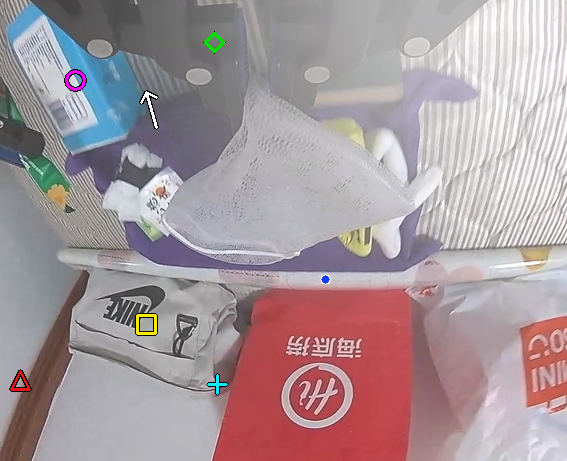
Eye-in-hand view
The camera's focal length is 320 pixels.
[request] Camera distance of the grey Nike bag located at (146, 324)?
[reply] 43.6cm
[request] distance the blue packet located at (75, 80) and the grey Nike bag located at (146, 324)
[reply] 35.7cm
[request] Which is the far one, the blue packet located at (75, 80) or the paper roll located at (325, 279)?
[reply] the paper roll
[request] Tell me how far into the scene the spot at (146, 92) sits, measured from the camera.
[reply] 27.2cm
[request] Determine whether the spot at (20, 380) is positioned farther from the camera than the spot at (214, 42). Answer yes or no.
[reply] yes
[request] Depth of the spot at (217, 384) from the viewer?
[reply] 42.2cm
